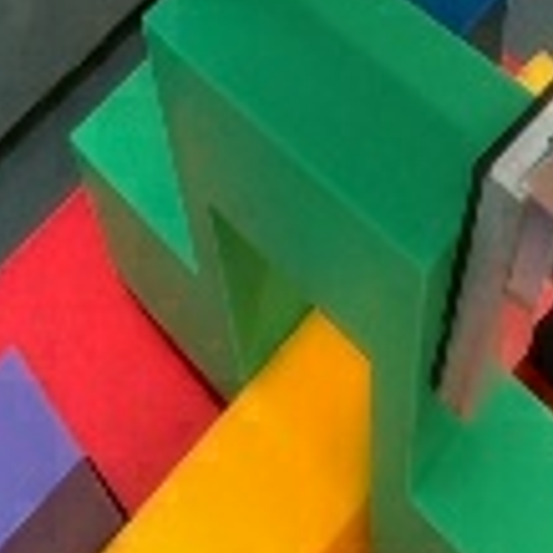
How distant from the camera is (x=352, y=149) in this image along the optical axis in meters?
0.13

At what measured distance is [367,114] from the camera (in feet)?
0.43

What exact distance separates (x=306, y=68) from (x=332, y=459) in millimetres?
78

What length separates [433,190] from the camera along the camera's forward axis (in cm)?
12.2

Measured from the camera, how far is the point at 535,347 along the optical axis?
214 mm

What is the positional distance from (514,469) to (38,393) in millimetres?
103

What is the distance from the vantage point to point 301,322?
0.680 ft

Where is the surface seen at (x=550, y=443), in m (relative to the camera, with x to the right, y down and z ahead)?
(0.057, 0.026, 0.164)

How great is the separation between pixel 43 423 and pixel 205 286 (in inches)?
1.76

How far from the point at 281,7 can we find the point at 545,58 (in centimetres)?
11.5

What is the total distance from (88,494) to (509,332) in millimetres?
98

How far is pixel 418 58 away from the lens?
136 millimetres

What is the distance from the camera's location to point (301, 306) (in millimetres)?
205

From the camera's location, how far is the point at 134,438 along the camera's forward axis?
0.23 metres

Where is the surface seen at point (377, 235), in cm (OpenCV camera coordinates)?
(1.5, -0.4, 12.1)

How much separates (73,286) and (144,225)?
58mm

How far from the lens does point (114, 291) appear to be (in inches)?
9.84

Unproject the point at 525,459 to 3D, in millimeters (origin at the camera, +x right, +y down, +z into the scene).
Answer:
(52, 29, 163)
